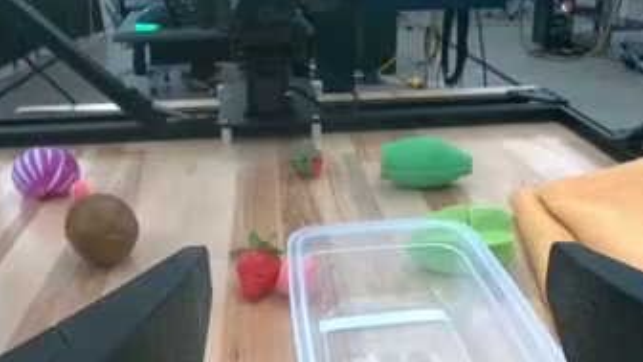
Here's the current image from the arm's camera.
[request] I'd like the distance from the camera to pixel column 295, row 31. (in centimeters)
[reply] 70.9 centimeters
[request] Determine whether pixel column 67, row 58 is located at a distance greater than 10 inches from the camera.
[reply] yes
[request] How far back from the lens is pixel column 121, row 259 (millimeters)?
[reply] 481 millimeters
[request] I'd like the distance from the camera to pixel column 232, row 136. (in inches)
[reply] 29.3 inches
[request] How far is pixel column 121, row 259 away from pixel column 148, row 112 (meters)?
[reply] 0.304 meters
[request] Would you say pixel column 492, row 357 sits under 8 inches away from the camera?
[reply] no
